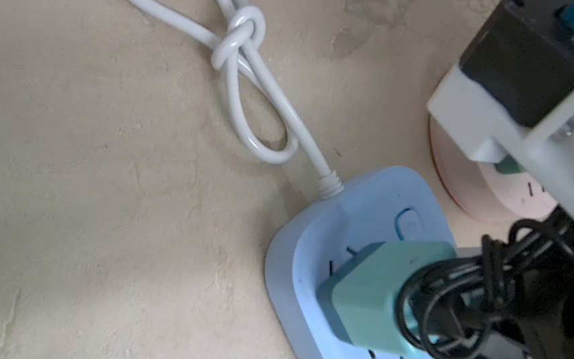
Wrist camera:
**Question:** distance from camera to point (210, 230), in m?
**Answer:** 0.205

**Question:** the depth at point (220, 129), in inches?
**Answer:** 8.4

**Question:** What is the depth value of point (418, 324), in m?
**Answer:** 0.165

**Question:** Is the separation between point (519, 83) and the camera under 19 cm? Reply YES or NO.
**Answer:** YES

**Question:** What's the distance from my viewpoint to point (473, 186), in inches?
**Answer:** 10.6

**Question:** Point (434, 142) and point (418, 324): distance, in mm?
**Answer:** 142

